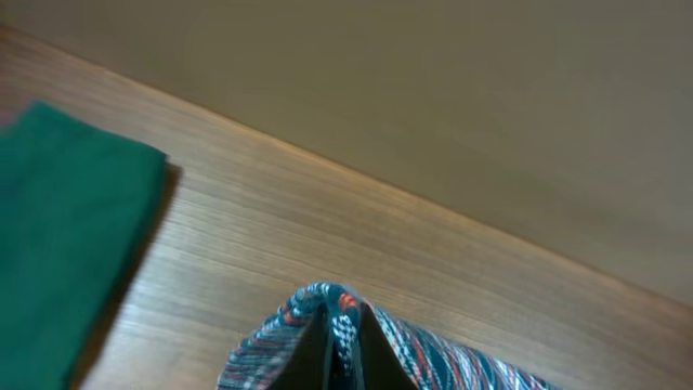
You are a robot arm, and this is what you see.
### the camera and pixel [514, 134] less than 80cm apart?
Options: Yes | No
Yes

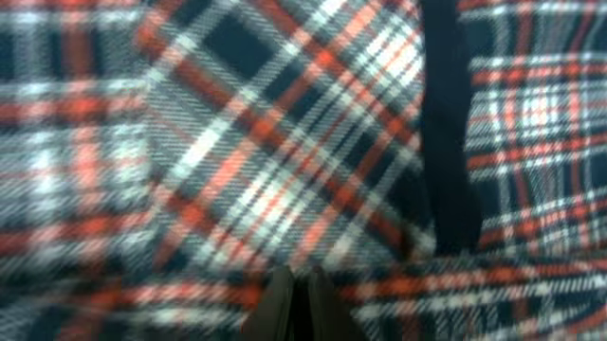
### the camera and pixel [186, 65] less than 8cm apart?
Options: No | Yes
No

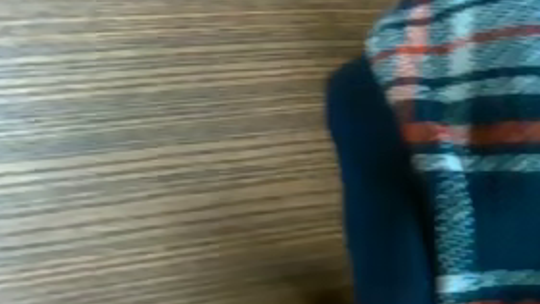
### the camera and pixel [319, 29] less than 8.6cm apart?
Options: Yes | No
No

